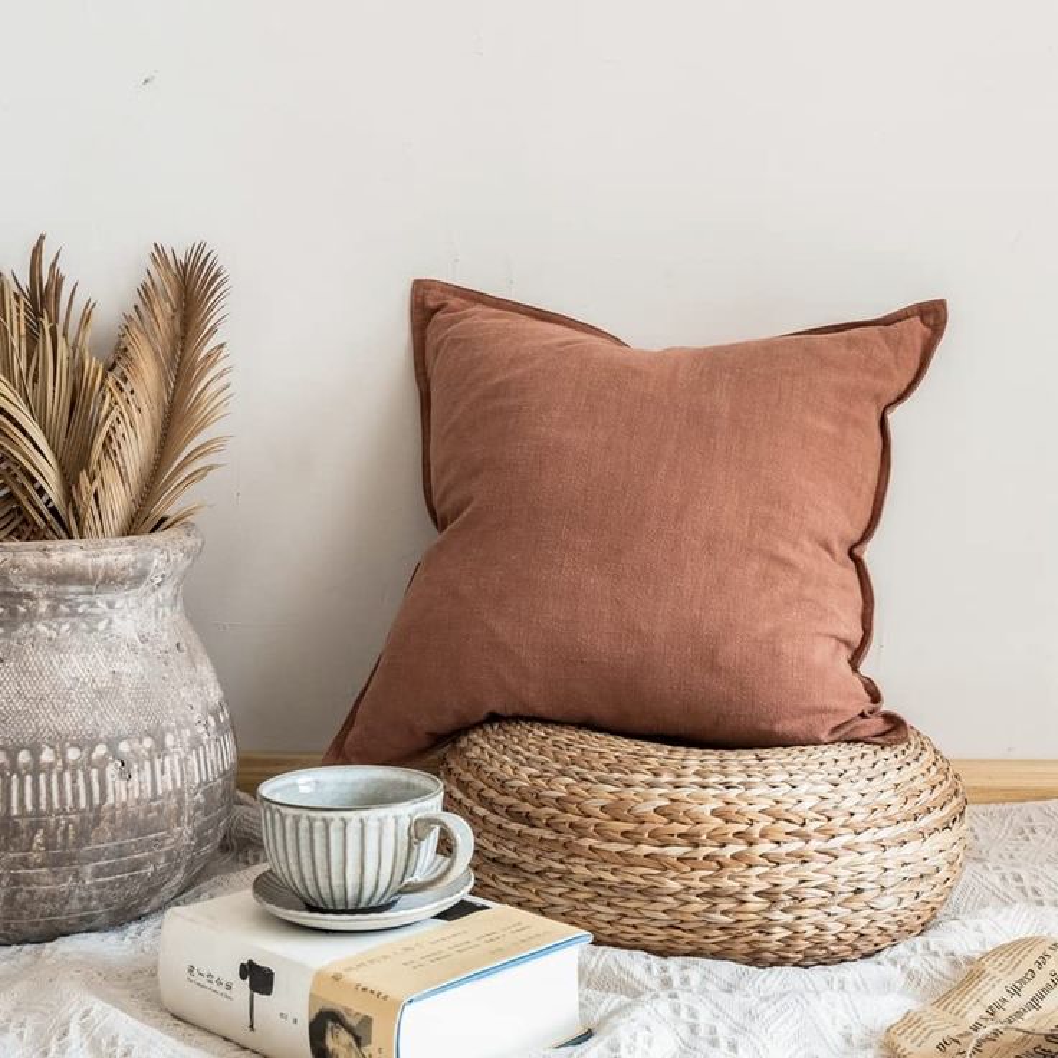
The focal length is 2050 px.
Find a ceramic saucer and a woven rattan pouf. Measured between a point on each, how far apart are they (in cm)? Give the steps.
Ceramic saucer: pixel (357, 920), depth ≈ 132.6 cm
Woven rattan pouf: pixel (713, 841), depth ≈ 148.5 cm
Difference in the image plane ≈ 24.7 cm
Depth difference = 148.5 − 132.6 = 15.9 cm
Distance = √(difference in the image plane² + depth difference²) = √(24.7² + 15.9²) = 29.4 cm
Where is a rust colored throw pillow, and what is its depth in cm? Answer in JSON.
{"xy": [641, 531], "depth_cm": 165.6}
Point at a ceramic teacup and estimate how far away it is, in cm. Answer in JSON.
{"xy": [358, 834], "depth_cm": 131.9}
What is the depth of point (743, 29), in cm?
185.8
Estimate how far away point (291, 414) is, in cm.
191.9
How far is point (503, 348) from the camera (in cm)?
179.0
